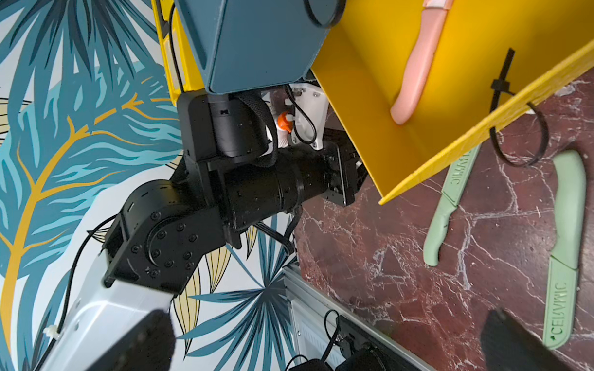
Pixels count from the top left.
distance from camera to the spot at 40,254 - 0.572 metres
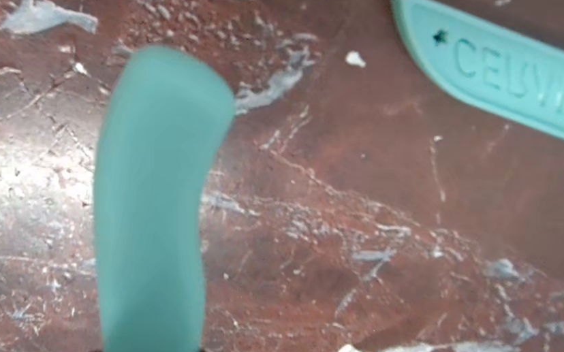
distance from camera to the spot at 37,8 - 0.104 metres
